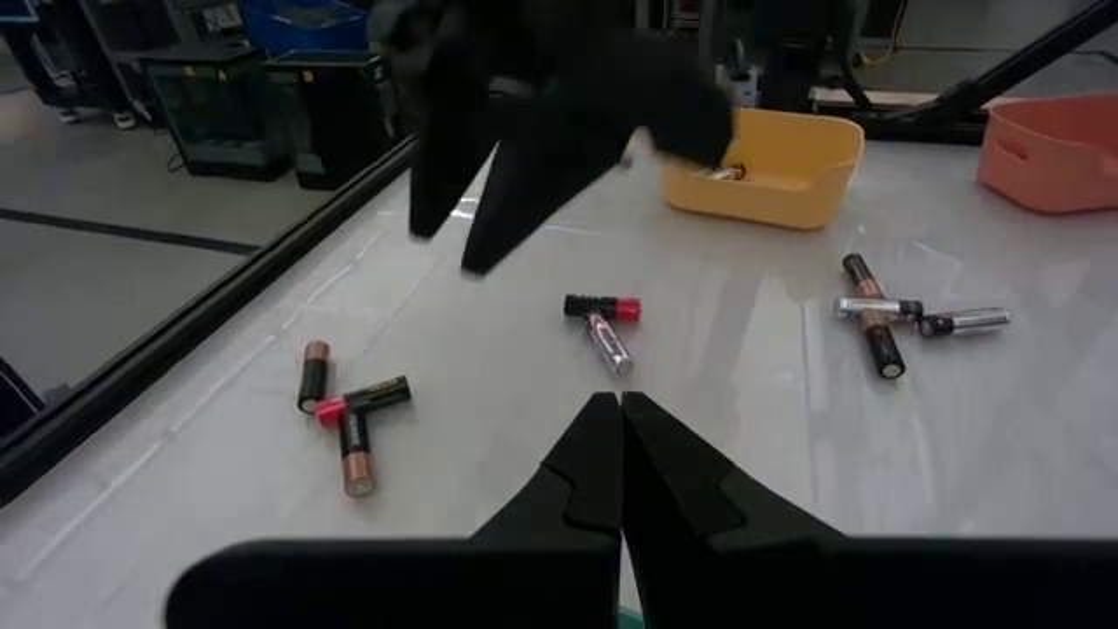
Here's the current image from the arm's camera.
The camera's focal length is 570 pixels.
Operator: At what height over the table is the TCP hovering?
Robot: The tips are 14.4cm up.
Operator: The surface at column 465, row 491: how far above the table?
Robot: It's 0.0cm up.
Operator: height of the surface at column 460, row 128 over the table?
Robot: Its height is 13.6cm.
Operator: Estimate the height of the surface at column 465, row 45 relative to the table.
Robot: Its height is 17.2cm.
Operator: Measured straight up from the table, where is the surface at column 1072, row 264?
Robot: Its height is 0.0cm.
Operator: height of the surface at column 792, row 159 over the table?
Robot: Its height is 2.5cm.
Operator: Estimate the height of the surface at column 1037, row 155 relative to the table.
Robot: Its height is 4.7cm.
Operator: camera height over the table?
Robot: The camera is at 22.7cm.
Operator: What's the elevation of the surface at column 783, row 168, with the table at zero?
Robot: Its height is 1.7cm.
